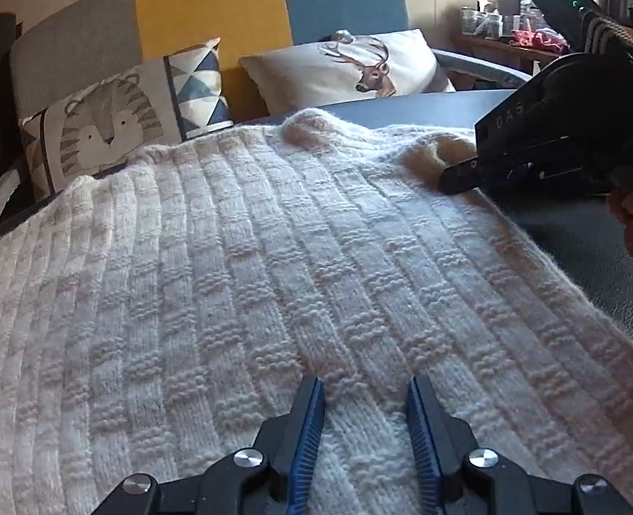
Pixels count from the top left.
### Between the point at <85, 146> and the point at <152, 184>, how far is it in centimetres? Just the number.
58.2

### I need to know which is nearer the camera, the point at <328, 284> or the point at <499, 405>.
point at <499, 405>

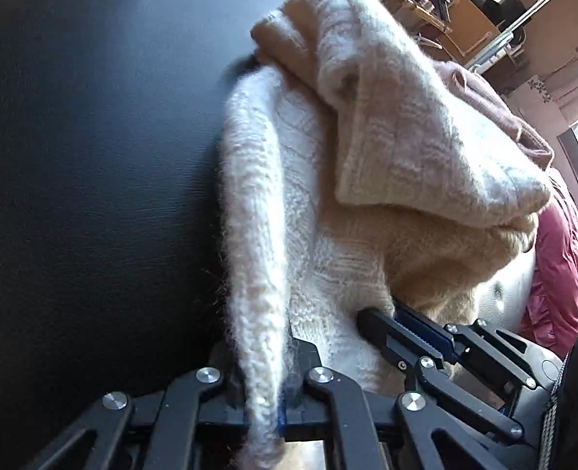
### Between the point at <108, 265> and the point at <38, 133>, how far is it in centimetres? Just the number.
10.1

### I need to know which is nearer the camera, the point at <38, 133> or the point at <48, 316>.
point at <48, 316>

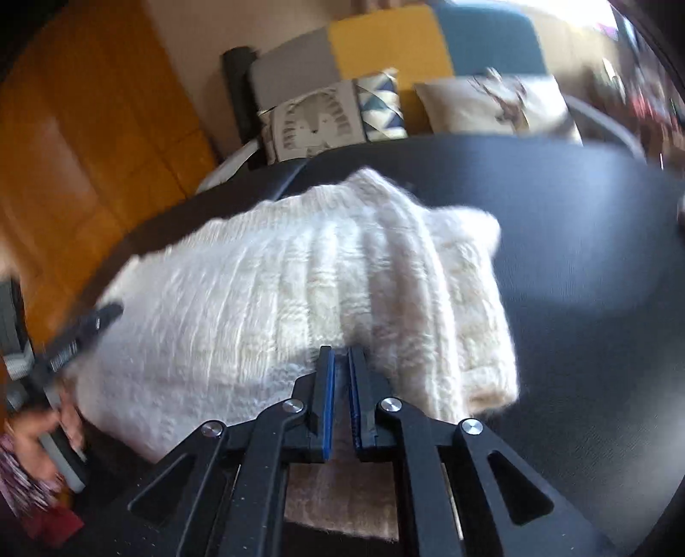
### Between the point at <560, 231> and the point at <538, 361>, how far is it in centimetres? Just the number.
13.3

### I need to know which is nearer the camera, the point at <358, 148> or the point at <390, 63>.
point at <358, 148>

